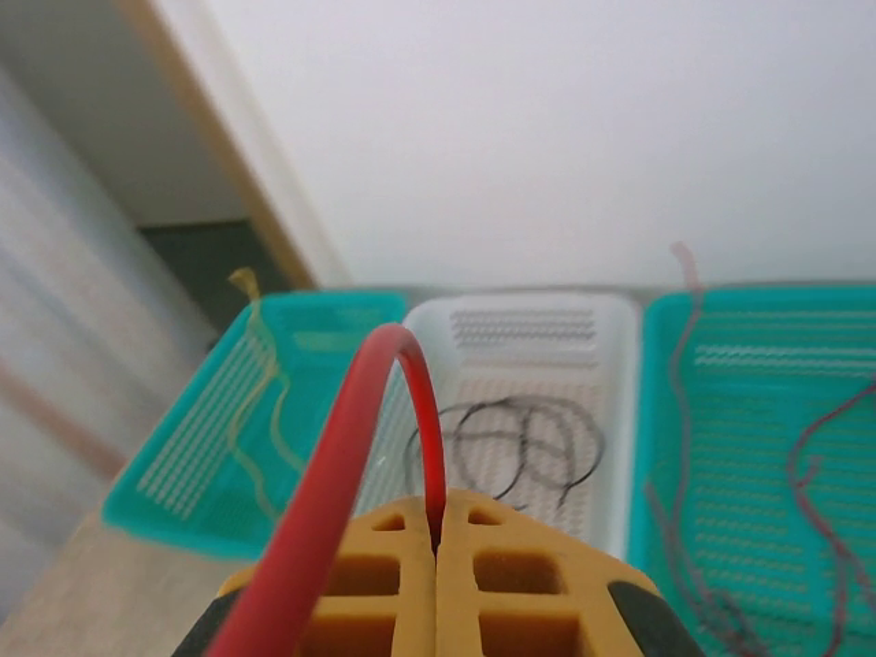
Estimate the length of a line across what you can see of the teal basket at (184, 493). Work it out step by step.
Physical size ≈ 35.3 cm
Opposite edges: (172, 544), (323, 293)
Apparent size = √((323 − 172)² + (544 − 293)²) = 293 px
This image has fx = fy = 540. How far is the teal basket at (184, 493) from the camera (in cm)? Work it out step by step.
Distance = focal length × physical size ÷ apparent size = 540 × 35.3 ÷ 293 = 65.1 cm
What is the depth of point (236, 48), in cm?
60.7
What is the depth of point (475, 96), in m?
0.547
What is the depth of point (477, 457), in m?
0.594
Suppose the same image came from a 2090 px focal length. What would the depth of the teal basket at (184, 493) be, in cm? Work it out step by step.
Distance = focal length × physical size ÷ apparent size = 2090 × 35.3 ÷ 293 = 251.8 cm
